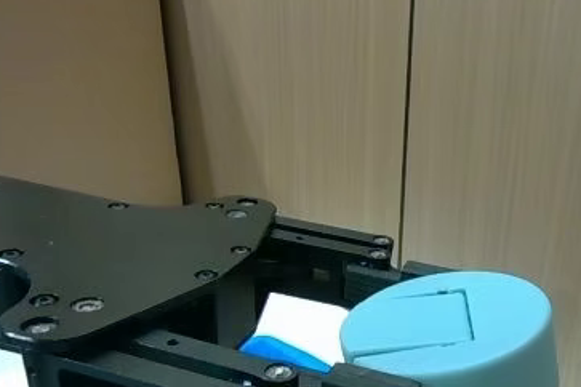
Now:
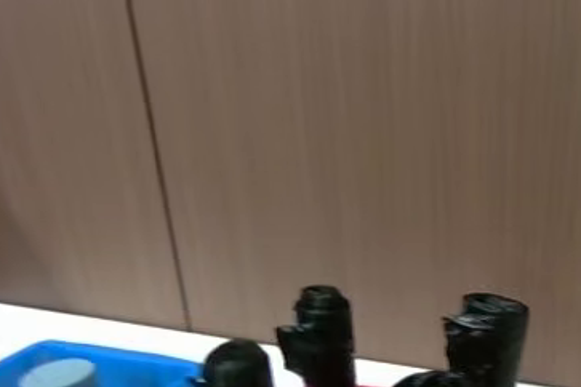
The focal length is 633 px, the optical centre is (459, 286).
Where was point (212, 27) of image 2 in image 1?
[491, 40]
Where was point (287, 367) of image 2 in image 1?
out of view
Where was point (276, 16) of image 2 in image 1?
[566, 40]
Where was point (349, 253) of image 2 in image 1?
out of view
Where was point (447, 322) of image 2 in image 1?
out of view
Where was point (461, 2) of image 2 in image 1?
out of view
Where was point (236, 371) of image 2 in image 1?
out of view
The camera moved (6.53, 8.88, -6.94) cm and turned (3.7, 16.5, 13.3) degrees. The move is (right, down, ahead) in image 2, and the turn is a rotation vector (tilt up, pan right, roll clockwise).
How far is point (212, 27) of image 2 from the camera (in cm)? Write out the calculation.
Match in image 1: (491, 40)
Lens distortion: small
Without the rotation = (491, 40) rotated by (-3.7, -16.5, -13.3) degrees = (254, 98)
Shift in y = 98 - 27 = 71 px
Pixels from centre = 98 - 286 = -188 px
Depth = (focal length · move down - pixels from centre · move ahead) / shift = (633 · 8.88 - (-188) · (-6.94)) / 71 = (5621.04 - 1304.72) / 71 = 4316.32 / 71 = 60.8 cm
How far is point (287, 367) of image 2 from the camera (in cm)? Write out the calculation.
Match in image 1: out of view, so can't triangulate
Depth by eye ≈ 44.0 cm
